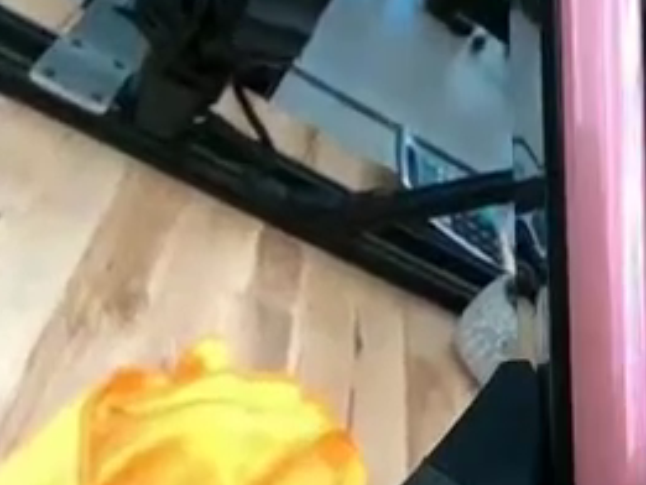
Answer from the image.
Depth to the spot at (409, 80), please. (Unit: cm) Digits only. 300.4
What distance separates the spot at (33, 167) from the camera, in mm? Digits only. 543
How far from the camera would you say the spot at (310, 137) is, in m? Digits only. 0.749
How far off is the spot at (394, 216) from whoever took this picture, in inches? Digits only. 24.3
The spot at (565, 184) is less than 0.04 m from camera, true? Nope
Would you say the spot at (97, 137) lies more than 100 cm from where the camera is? Nope
